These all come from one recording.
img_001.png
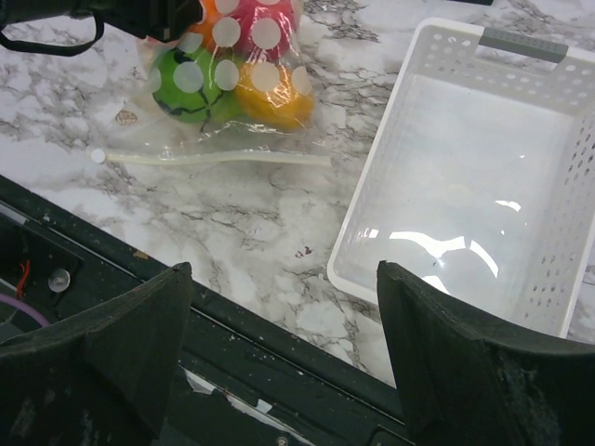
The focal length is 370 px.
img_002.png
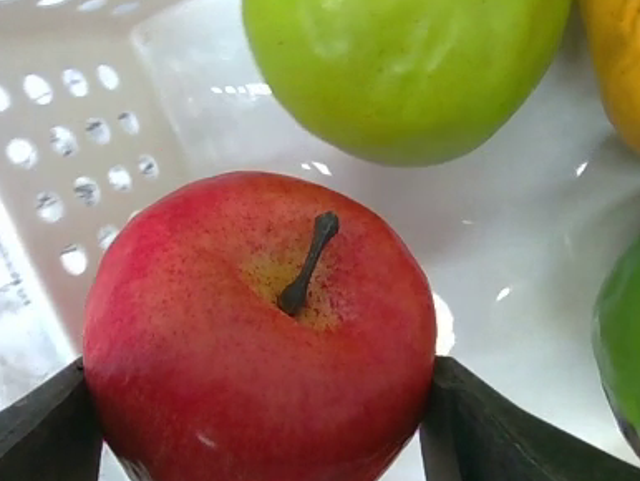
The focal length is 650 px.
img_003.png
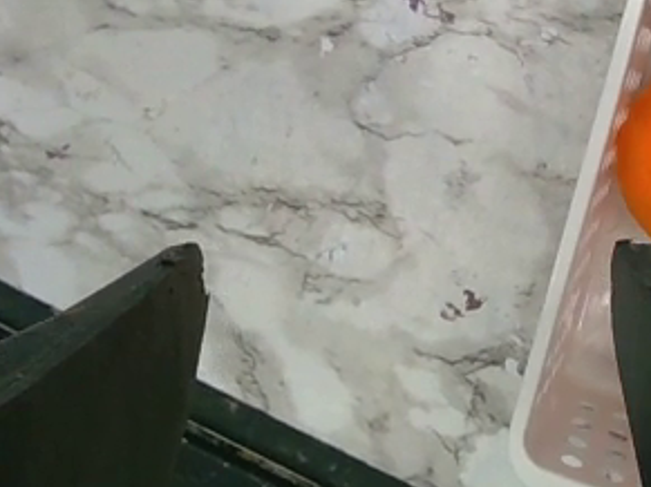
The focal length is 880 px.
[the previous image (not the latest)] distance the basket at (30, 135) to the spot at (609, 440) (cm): 20.1
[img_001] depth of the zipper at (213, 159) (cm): 42.4
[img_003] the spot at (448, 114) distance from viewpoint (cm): 38.0
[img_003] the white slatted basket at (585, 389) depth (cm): 37.0
